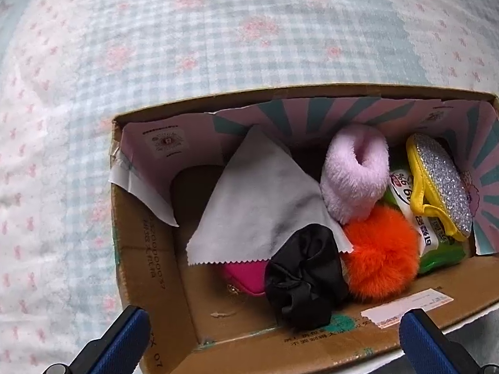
Which direction, right or left, would the black scrunchie @ x=306, y=286 need to go to end up on the other side of the orange pom-pom as seen by the camera?
a: left b: right

b

Pulling the pink scrunchie @ x=354, y=173 toward the side edge of the photo it's closest to: left or right?
a: right b: left

a

Counting pixel columns from the left edge, does the black scrunchie @ x=306, y=286 sit in a higher-numbered column than the orange pom-pom?
a: no b: yes

a

Cropping in from just one edge, from which edge, top or bottom, would the orange pom-pom survive longer than the pink scrunchie @ x=354, y=173?
a: top b: bottom

a

